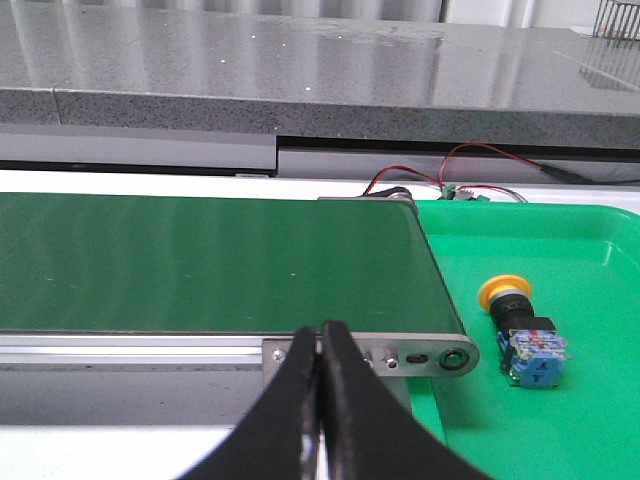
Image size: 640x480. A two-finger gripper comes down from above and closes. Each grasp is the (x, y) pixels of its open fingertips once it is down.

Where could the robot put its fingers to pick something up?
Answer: [[464, 300], [575, 373]]

